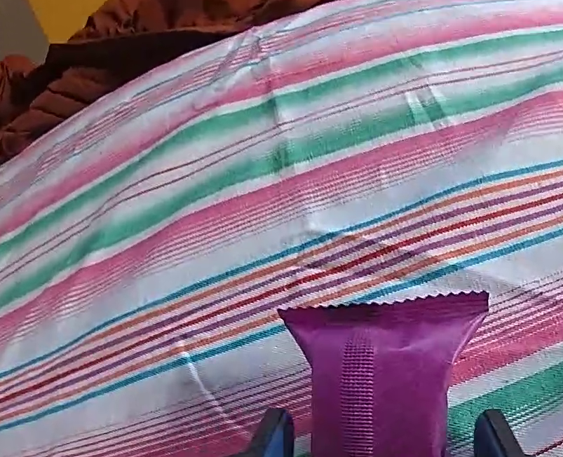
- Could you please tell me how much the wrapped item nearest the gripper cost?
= Sorry, the photo can't show its price.
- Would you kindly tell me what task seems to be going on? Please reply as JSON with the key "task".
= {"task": "picking up or placing a purple packet on a striped cloth"}
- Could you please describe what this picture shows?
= A shiny purple packet with a zigzag top edge is between two dark gripper tips over a white cloth with colourful stripes, with some brown fabric in the background.
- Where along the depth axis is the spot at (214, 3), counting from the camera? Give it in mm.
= 377
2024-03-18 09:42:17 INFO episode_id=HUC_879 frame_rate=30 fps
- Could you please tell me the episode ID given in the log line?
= HUC_879
